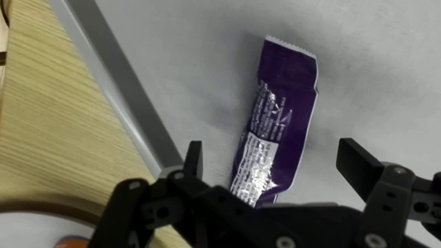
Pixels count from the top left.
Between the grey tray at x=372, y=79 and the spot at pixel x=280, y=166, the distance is 3.3 inches.
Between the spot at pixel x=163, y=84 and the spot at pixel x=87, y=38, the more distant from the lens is the spot at pixel x=163, y=84.
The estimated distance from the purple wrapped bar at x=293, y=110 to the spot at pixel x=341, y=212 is 2.8 inches.
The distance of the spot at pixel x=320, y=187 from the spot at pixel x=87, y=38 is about 7.6 inches.
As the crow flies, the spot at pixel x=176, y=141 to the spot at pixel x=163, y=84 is 1.7 inches.
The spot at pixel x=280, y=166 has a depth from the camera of 6.6 inches.
